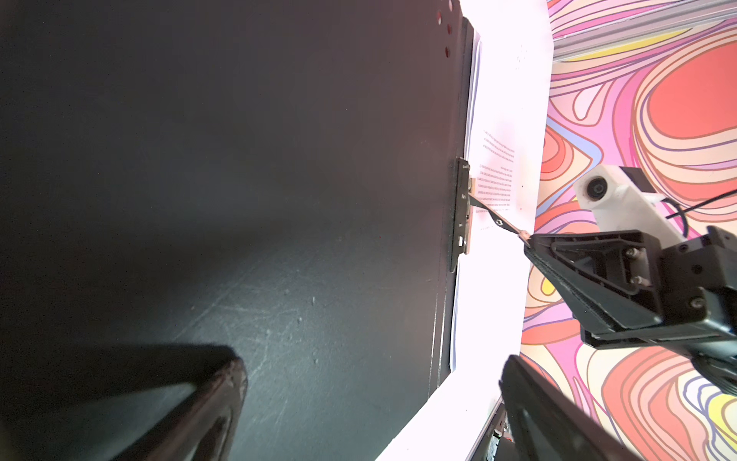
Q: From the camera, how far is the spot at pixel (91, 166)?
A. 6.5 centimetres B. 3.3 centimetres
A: A
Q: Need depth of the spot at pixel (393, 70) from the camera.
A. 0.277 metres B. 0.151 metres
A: B
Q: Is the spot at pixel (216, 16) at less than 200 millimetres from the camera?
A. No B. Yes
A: B
